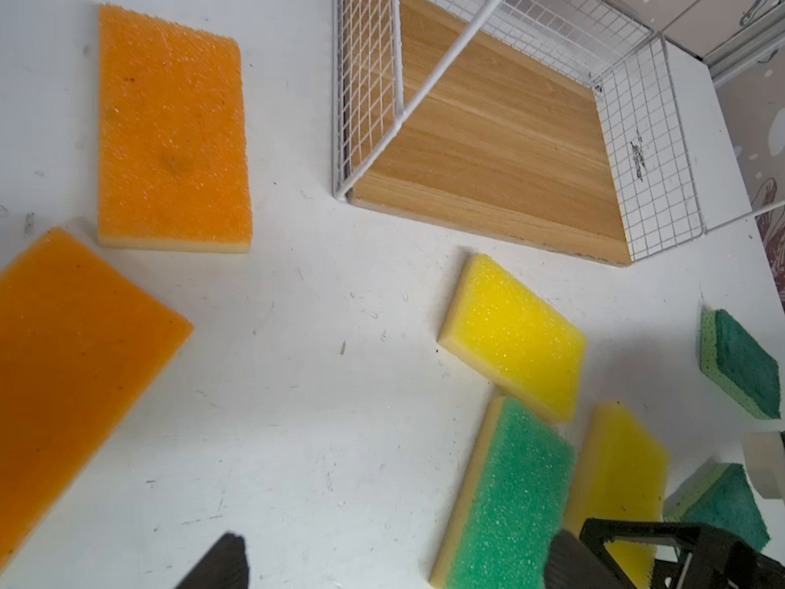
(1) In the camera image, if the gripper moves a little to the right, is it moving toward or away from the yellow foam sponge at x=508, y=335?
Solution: toward
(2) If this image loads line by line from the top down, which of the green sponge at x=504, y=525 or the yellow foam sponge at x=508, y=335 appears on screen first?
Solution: the yellow foam sponge
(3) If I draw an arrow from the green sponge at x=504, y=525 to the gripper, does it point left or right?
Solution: left
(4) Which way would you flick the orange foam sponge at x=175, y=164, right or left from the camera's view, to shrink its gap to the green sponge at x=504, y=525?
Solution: right
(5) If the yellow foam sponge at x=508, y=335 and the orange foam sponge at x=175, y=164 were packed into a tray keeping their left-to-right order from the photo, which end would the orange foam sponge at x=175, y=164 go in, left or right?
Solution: left
